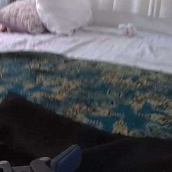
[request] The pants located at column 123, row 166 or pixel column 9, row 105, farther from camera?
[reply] Pixel column 9, row 105
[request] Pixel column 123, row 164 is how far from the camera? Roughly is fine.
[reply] Approximately 0.18 metres
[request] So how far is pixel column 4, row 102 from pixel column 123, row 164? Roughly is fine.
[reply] Approximately 0.18 metres
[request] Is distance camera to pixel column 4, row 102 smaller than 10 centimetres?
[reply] No
